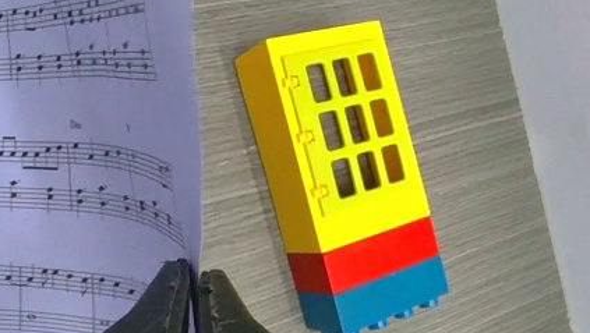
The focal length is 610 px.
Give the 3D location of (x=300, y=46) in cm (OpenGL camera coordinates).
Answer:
(0.1, 5.3, -27.4)

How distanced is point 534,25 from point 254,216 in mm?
220

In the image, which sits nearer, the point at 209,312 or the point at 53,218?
the point at 209,312

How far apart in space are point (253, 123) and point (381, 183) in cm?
6.6

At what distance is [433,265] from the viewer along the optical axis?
11.70 inches

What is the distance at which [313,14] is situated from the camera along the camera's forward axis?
32.2cm

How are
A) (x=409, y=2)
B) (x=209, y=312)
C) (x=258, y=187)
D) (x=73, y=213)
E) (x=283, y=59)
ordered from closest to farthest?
1. (x=209, y=312)
2. (x=73, y=213)
3. (x=283, y=59)
4. (x=258, y=187)
5. (x=409, y=2)

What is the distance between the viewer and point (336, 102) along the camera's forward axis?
27.9 centimetres

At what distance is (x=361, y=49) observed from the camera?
291 millimetres

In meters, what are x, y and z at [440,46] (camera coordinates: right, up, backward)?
(0.080, 0.067, -0.364)

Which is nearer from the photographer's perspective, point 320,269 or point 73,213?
point 73,213

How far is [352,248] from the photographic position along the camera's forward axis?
275 millimetres

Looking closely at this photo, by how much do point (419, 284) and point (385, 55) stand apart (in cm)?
11.0

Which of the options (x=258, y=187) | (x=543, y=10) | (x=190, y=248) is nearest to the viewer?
(x=190, y=248)

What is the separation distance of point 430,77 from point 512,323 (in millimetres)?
150

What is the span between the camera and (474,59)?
376 mm

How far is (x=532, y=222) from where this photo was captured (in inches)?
15.05

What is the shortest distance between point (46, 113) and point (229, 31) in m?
0.113

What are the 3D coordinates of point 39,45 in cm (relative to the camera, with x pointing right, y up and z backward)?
(-9.0, 4.3, -20.4)

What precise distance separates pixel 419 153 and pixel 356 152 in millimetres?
75

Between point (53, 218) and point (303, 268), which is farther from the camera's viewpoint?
point (303, 268)

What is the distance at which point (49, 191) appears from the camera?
211 mm

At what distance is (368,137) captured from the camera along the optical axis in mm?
286
